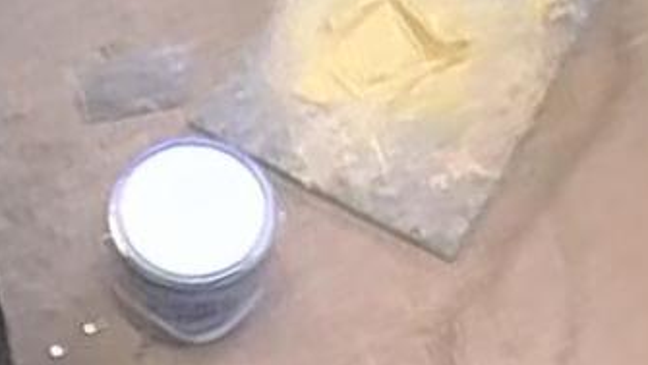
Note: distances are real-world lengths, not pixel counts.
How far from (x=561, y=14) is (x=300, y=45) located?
32.1cm

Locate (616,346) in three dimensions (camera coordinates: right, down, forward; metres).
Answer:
(0.303, 0.171, 1.422)

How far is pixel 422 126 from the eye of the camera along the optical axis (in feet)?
5.123

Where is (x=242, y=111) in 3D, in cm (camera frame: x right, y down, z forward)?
(-9.2, -8.1, 157.6)

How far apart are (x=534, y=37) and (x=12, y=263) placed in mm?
657

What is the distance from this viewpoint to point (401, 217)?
1511mm

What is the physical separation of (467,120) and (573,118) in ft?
0.400

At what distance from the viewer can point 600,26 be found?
65.12 inches

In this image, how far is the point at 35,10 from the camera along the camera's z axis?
5.286 ft

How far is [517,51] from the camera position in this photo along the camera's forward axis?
1.620m

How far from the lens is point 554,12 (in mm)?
1659

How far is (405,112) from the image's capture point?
1571 millimetres

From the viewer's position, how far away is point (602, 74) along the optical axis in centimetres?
161.3

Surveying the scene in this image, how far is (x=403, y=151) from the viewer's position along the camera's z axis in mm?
1550

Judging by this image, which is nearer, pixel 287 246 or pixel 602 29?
pixel 287 246

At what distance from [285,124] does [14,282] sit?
34.9cm

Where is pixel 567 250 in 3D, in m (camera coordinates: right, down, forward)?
(0.262, 0.073, 1.474)

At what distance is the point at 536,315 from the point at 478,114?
0.255m

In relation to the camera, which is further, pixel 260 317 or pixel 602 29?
pixel 602 29

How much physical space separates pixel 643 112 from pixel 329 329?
1.475 ft
